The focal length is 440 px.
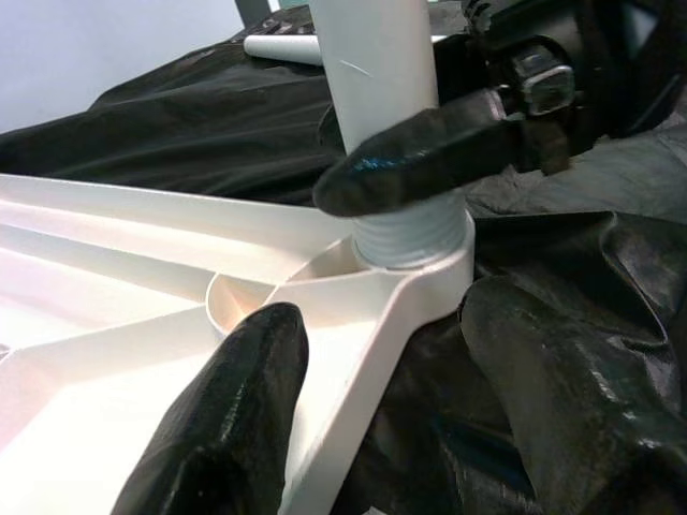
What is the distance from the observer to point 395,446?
145 mm

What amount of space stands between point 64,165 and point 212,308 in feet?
1.022

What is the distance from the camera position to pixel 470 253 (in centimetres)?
16.3

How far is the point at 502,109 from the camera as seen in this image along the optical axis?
0.398 ft

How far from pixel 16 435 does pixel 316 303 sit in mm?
137

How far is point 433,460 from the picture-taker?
0.139 m

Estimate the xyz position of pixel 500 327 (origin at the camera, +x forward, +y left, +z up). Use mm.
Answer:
(84, -29, -14)

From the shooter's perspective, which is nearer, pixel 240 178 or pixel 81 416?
pixel 81 416

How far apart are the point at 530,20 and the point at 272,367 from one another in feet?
0.378

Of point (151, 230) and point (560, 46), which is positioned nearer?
point (560, 46)

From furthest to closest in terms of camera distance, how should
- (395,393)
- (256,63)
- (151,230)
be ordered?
(256,63) > (151,230) > (395,393)

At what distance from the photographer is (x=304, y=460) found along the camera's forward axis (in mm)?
124

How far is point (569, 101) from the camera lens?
0.389 feet

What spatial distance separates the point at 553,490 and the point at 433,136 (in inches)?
3.59

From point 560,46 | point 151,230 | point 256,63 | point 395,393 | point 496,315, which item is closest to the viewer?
point 496,315

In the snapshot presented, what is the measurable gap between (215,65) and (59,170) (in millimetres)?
213

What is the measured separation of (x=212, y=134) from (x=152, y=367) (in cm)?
23.9

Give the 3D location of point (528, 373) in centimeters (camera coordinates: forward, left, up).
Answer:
(7.4, -3.1, -2.0)

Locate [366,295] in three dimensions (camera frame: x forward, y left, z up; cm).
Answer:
(16.6, -0.7, -1.5)

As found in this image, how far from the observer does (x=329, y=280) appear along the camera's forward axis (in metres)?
0.167

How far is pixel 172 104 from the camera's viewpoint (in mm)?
425

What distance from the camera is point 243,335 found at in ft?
0.263
